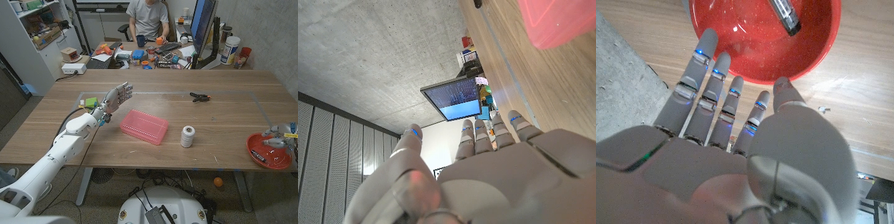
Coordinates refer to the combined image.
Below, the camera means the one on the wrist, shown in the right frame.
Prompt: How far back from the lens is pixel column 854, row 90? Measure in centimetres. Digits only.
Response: 26.4

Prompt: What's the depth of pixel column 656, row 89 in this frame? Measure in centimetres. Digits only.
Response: 44.7

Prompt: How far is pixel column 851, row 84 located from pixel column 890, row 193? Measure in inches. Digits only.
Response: 37.8

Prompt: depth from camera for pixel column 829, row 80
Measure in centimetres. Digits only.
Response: 26.1

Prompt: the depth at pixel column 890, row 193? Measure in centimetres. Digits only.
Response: 80.2

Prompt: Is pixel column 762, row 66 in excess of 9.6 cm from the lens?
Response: Yep

